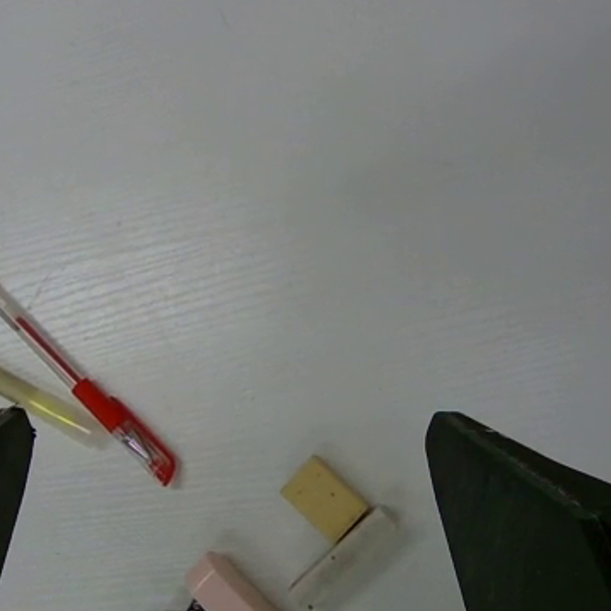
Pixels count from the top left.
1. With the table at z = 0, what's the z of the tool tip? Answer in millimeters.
158 mm.
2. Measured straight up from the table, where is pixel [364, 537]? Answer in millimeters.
17 mm.
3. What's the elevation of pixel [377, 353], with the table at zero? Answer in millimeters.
0 mm.
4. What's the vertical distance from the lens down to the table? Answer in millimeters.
303 mm.
